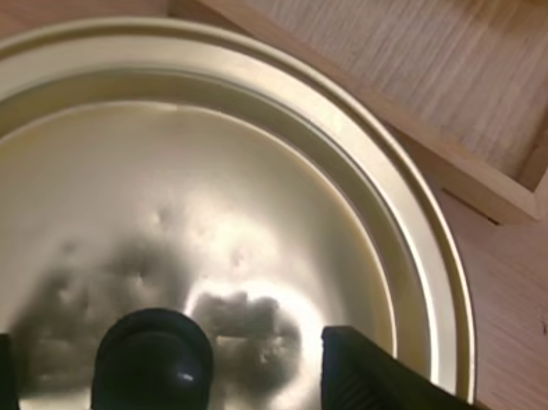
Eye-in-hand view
pixel (39, 193) z-depth ... 5.0 inches.
pixel (39, 193) ↔ pixel (397, 143) distance ... 3.6 inches.
measured depth of pixel (276, 243) ... 5.4 inches.
